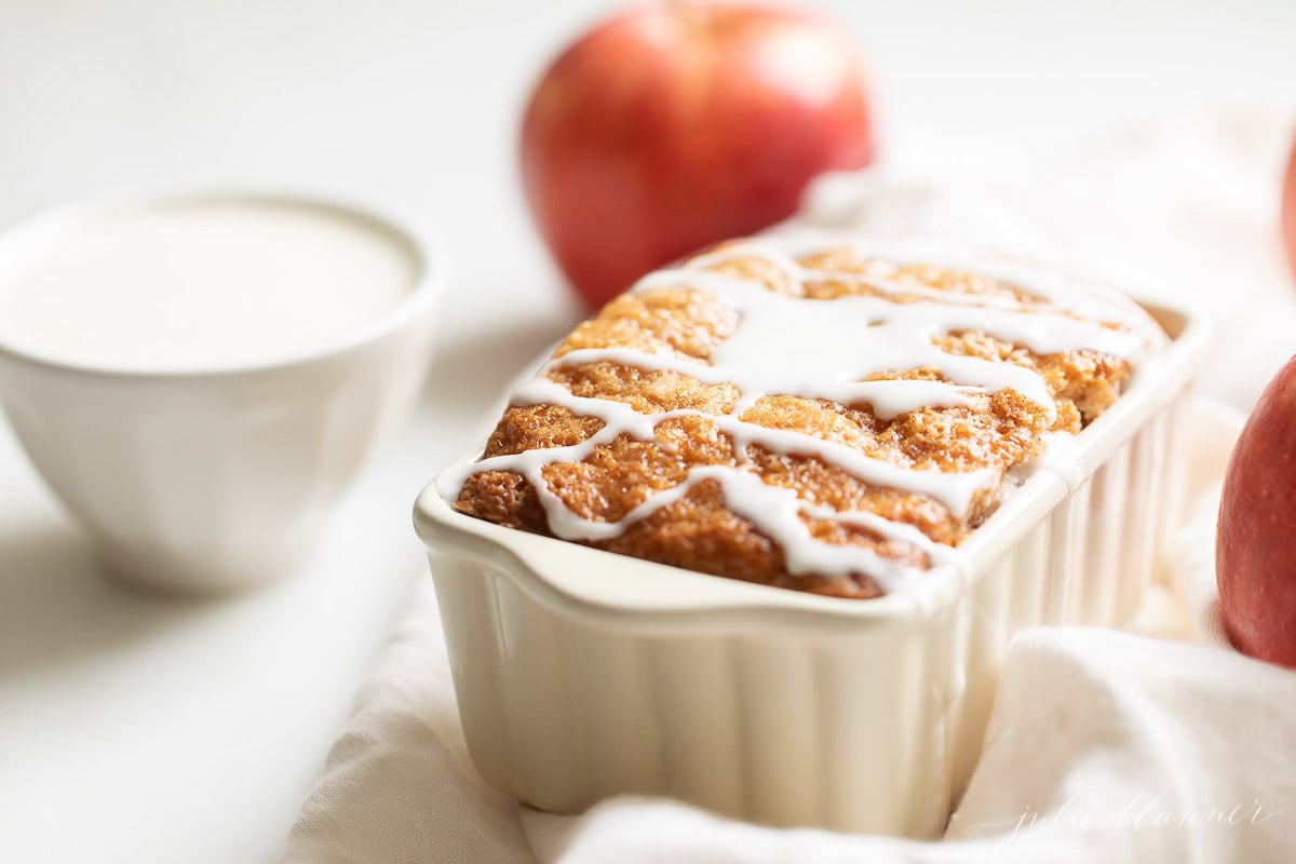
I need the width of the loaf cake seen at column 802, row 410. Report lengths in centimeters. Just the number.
7.1
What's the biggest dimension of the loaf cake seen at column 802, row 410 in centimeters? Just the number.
14.4
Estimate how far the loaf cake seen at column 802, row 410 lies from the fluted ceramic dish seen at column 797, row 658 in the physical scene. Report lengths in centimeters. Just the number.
6.0
